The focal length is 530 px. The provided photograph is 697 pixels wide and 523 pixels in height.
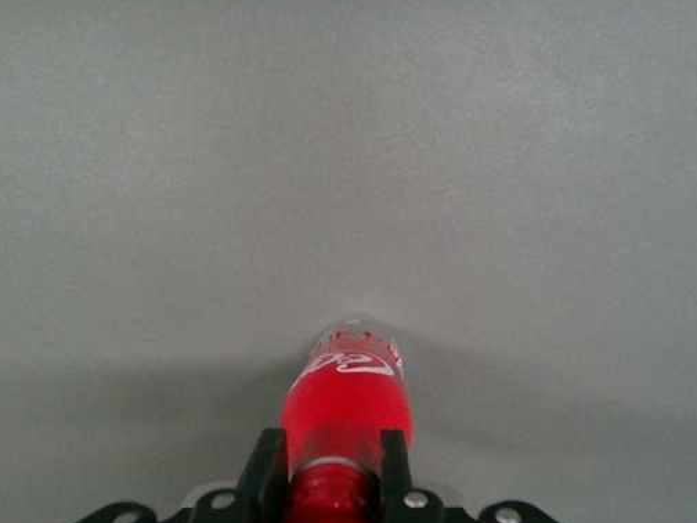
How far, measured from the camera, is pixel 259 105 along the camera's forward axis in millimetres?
305

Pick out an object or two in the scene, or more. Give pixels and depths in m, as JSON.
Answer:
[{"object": "coke bottle", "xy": [345, 462], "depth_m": 0.137}]

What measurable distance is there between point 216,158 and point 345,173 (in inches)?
2.92

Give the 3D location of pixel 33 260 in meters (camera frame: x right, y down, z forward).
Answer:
(-0.185, 0.000, 0.315)

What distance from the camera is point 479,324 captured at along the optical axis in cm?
30.5

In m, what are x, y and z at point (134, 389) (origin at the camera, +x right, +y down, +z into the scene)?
(-0.127, 0.076, 0.316)

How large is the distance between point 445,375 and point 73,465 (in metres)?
0.23

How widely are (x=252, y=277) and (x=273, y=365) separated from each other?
0.05 metres

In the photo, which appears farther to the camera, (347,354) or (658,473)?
(658,473)

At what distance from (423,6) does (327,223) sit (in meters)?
0.13

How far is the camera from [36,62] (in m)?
0.31

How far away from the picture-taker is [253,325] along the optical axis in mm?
311

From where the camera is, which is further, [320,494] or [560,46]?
[560,46]

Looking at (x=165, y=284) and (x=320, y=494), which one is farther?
(x=165, y=284)

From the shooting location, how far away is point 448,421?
0.31 m

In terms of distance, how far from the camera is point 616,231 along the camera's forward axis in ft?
0.98

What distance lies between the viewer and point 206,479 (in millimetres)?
317

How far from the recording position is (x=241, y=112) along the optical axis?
0.31 m
